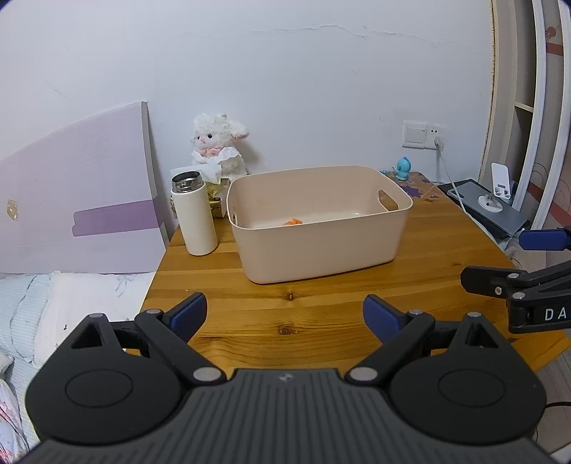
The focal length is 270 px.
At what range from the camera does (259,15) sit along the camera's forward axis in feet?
1.80

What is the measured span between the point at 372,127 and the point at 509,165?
66.7 centimetres

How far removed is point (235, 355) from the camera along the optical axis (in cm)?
32.6

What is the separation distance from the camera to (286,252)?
38.4 cm

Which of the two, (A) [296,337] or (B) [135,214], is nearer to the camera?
(A) [296,337]

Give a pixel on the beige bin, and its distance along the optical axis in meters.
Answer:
(321, 246), 0.388 meters

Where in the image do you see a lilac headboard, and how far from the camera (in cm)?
(79,199), 68.2 cm

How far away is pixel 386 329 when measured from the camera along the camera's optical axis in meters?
0.11

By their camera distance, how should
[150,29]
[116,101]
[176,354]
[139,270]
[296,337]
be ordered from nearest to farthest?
[176,354] → [296,337] → [150,29] → [116,101] → [139,270]

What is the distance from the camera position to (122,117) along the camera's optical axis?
0.62m

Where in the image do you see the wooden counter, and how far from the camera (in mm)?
(304,321), 372 mm

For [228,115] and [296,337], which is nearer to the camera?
[296,337]

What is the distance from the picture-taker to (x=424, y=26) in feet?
1.85

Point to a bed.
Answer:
[53,303]

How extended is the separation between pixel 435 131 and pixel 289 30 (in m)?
0.58

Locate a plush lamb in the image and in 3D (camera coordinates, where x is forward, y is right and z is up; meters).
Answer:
[220, 146], at (0.653, -0.177, 0.222)

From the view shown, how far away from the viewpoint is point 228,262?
1.597 ft

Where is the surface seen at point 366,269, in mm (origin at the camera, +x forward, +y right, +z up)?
(457, 139, -65)

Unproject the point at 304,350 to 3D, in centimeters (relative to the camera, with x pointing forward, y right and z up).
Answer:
(33.1, 2.1, -15.7)

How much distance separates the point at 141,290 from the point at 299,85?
79.1 cm

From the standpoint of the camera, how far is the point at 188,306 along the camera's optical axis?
118 millimetres

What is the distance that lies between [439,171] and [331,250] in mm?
728
